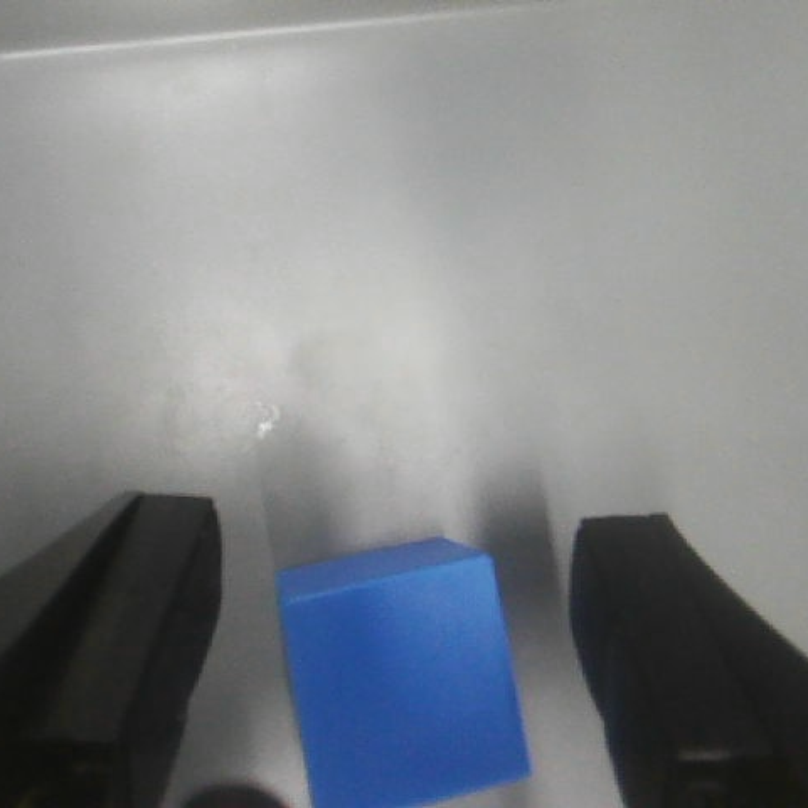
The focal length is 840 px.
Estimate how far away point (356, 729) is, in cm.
12.9
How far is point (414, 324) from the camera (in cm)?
16.6
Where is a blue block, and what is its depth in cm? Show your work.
Pixel: (396, 630)
Edge pixels: (295, 695), (509, 657)
Size in the image = √((509 − 295)² + (695 − 657)²) = 217 px
Actual size ≈ 3.5 cm
Depth = focal length × actual size / size in the image = 840 × 3.5 / 217 = 13.5 cm
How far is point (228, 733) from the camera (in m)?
0.154
